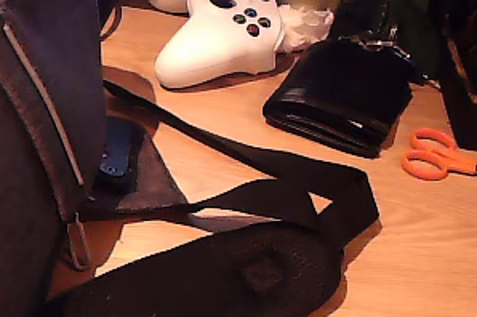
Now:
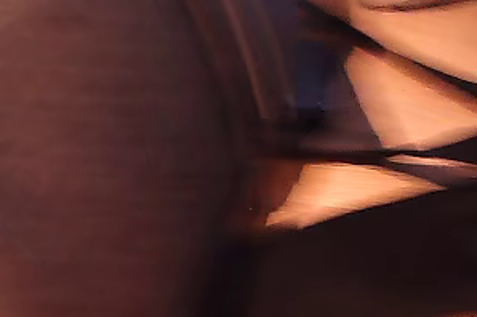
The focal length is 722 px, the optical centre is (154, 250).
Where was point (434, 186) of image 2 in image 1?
[205, 233]
